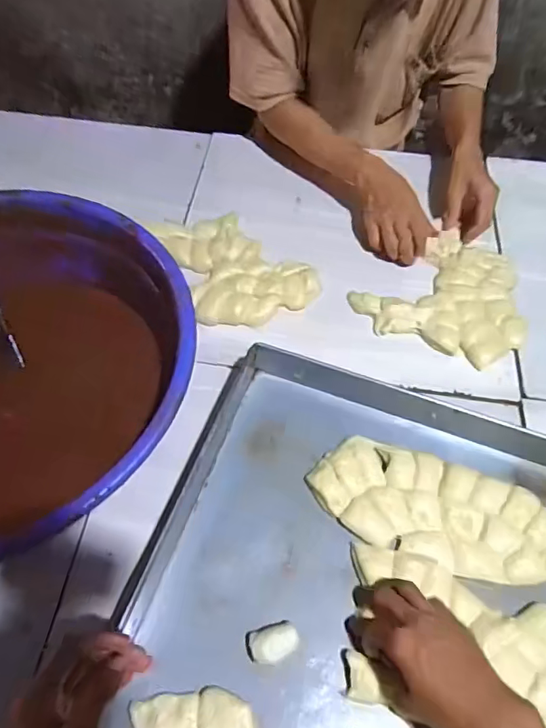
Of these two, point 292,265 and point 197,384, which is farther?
point 292,265

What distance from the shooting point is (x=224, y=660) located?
479 mm

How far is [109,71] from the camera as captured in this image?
117.4cm

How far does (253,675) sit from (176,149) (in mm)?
805

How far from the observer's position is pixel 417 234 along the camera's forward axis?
736 millimetres

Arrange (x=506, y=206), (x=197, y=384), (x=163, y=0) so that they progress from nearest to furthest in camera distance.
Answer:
(x=197, y=384) → (x=506, y=206) → (x=163, y=0)

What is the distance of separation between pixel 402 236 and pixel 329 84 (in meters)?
0.30

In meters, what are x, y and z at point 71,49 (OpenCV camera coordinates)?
(-0.455, -0.712, 1.132)

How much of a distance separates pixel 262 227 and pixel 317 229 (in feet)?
0.30

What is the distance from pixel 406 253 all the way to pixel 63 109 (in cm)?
96.2

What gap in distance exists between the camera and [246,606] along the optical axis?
506 mm

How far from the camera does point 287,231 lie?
0.81 metres

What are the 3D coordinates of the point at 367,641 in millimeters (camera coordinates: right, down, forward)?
(89, 261, 471)

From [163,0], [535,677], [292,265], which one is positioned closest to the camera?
[535,677]

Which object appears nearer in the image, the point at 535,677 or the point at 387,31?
the point at 535,677

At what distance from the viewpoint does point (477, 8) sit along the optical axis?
77.0 cm

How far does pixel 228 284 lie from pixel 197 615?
41.2 cm

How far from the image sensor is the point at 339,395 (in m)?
0.63

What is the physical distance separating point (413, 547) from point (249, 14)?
0.77 metres

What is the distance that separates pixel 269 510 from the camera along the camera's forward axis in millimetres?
556

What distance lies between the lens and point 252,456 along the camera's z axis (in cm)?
58.9

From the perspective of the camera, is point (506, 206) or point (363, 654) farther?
point (506, 206)

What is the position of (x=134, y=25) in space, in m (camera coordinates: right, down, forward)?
(-0.307, -0.753, 1.111)
